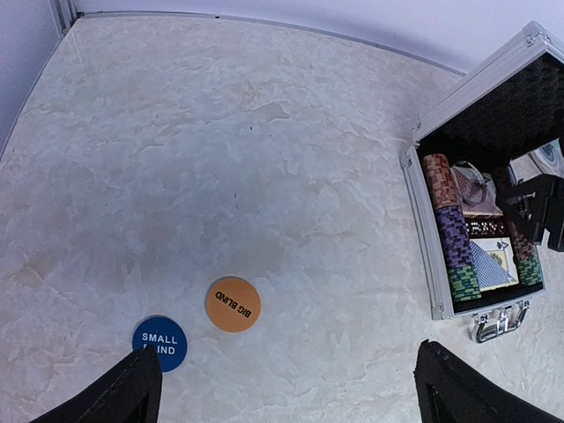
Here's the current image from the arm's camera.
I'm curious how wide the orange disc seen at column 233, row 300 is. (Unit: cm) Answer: approximately 4.8cm
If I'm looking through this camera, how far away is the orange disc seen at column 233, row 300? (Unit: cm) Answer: approximately 26.7cm
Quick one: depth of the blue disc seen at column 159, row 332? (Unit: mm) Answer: approximately 241mm
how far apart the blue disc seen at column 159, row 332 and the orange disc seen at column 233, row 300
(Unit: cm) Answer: approximately 7.3cm
